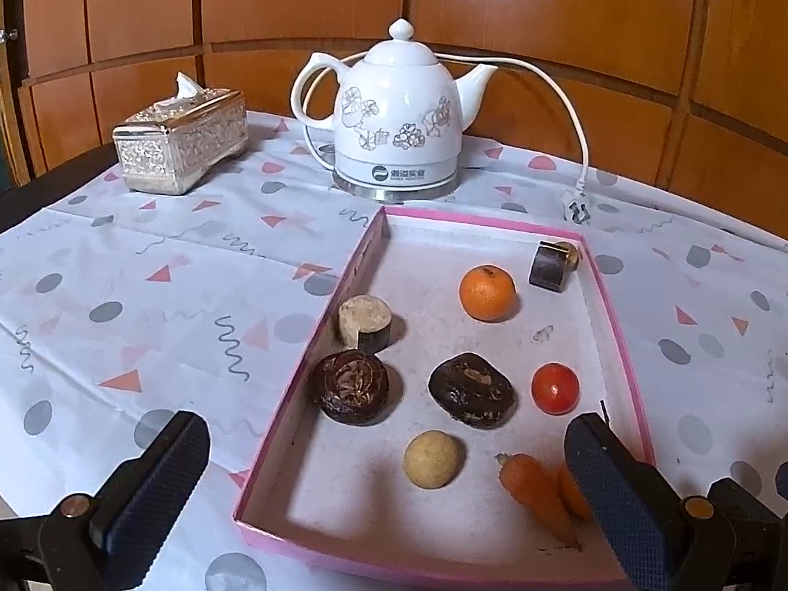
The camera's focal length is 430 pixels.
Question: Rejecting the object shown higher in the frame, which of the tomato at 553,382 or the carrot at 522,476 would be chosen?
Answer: The carrot.

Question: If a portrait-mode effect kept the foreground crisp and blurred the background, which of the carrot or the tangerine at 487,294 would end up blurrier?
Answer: The tangerine.

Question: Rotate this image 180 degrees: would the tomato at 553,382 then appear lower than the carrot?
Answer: Yes.

